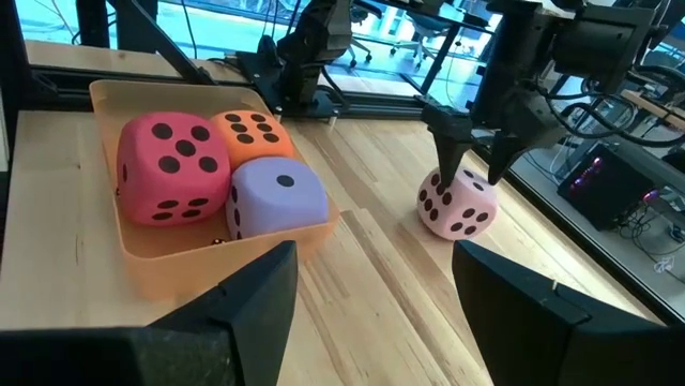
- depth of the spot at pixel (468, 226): 46.1 centimeters
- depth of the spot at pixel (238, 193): 31.1 centimeters
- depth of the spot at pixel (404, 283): 39.3 centimeters
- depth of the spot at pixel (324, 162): 51.8 centimeters
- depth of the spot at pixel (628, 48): 31.0 centimeters
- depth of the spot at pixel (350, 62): 337.2 centimeters
